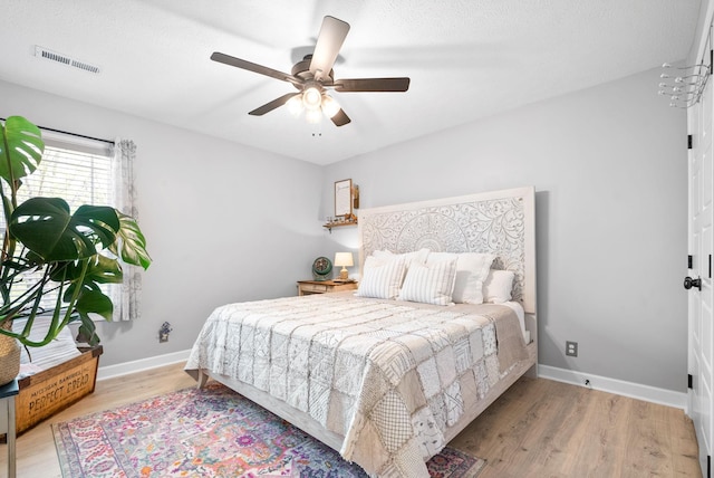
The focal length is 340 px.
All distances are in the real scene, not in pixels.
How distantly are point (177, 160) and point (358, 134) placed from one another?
198 centimetres

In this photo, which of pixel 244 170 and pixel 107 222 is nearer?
pixel 107 222

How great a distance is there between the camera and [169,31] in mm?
2109

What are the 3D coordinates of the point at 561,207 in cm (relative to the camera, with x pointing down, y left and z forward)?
(-28, -178, 295)

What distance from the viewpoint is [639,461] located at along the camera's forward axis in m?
1.82

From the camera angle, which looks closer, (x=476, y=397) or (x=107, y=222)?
(x=107, y=222)

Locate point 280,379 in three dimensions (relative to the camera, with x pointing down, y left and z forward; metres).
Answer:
(0.83, 0.45, 2.00)

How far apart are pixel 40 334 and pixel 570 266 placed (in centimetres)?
422

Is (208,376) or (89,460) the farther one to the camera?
(208,376)

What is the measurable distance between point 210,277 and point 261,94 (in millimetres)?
2106

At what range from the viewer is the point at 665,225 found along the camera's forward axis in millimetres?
2480

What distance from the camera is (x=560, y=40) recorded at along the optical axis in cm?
221

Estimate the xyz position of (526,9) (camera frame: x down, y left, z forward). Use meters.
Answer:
(-1.30, -0.96, 1.92)

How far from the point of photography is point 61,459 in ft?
6.10

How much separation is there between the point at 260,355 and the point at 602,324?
2666 mm

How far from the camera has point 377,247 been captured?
4211 millimetres

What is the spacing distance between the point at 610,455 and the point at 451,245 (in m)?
2.06

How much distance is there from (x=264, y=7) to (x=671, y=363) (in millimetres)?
3579

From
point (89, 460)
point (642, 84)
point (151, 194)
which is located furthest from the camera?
point (151, 194)

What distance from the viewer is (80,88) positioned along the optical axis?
111 inches

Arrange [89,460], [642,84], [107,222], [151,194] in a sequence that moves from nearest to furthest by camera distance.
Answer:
1. [107,222]
2. [89,460]
3. [642,84]
4. [151,194]

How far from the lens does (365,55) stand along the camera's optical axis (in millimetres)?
2361

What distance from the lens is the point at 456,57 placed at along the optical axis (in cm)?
239
